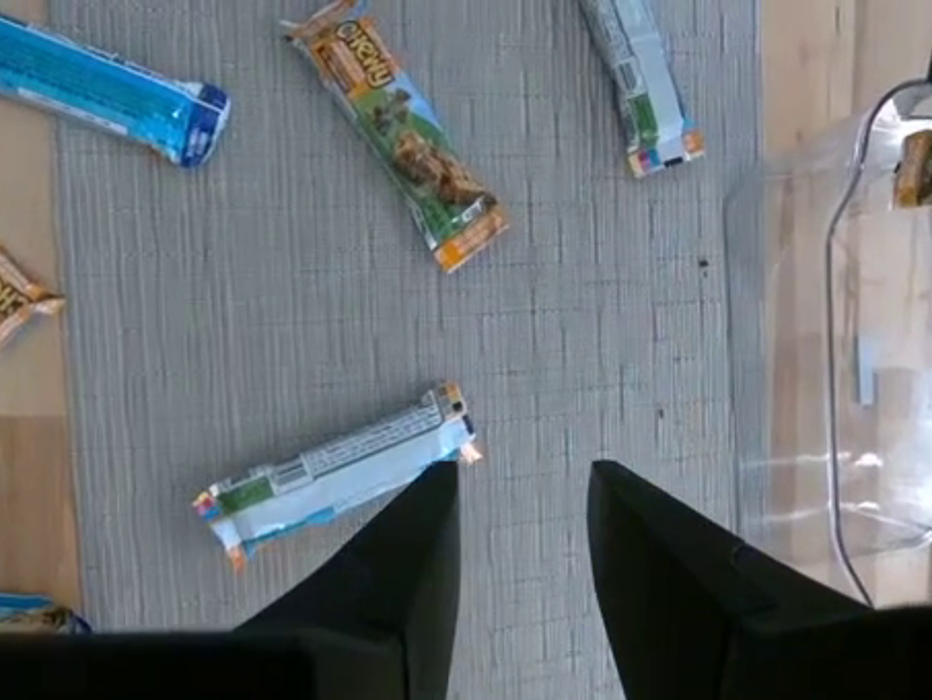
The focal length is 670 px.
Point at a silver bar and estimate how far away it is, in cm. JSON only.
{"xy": [338, 472], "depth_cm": 31.2}
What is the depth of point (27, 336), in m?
0.30
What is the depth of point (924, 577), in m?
0.41
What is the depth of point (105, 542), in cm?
30.9
